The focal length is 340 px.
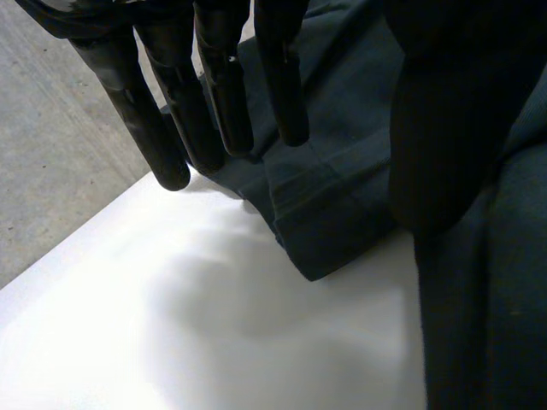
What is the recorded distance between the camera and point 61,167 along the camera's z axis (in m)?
0.447

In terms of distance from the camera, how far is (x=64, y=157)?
449mm

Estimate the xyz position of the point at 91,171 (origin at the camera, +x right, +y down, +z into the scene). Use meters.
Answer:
(-0.259, -0.052, 0.471)

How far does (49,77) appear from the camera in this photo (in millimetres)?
436

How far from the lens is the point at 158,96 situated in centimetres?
53.0

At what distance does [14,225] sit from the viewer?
0.414m

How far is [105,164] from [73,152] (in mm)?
43

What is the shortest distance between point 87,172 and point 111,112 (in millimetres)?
95

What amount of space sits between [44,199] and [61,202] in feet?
0.065

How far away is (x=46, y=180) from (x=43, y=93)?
0.371ft

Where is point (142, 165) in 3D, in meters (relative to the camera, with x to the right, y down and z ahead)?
(-0.204, -0.066, 0.518)

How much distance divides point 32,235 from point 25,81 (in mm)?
195

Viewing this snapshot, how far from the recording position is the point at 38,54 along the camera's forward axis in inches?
16.83

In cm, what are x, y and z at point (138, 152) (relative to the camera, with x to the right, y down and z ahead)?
(-20.9, -8.5, 51.4)

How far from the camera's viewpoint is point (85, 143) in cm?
46.5

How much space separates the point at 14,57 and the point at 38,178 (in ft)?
0.491

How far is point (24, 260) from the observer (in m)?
0.421

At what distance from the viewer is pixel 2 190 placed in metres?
0.405
